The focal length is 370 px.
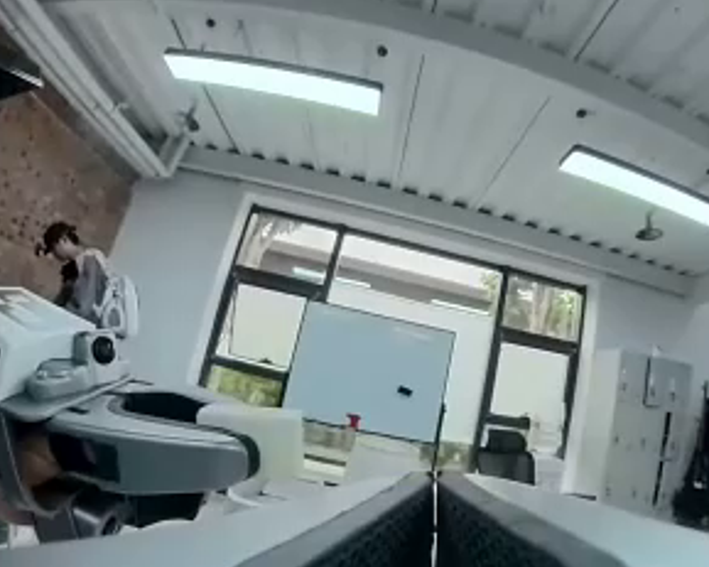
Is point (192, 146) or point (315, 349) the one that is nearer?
point (315, 349)

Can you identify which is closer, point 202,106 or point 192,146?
point 202,106

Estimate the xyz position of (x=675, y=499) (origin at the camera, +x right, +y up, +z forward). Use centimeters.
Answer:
(281.9, -200.4, 227.0)

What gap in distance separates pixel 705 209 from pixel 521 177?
4.351ft

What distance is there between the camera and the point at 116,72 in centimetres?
255.7

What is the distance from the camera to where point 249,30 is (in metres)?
1.941

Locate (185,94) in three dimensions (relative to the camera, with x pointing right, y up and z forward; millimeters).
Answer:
(-1357, 1452, 2701)

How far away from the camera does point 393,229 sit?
139.80 inches

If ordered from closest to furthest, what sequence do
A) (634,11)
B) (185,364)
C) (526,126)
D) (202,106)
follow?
(634,11), (526,126), (202,106), (185,364)

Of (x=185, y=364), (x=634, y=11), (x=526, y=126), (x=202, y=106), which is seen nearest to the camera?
(x=634, y=11)

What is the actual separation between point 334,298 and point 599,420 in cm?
264.7

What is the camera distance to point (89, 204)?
297.8cm

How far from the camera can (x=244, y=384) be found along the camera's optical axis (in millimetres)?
3447

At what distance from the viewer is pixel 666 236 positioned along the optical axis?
2.575m

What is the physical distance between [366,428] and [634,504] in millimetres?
2407

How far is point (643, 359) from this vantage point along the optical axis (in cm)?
254.3

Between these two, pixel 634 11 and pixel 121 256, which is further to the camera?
pixel 121 256

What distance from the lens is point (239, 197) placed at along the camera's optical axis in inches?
139.28

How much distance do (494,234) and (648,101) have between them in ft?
6.259

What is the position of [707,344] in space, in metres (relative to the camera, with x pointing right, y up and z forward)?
(3.947, -0.700, 2.999)

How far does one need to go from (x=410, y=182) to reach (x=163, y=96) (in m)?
2.190

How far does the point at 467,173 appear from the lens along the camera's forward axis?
9.042 ft

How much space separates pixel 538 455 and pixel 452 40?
2.853 m
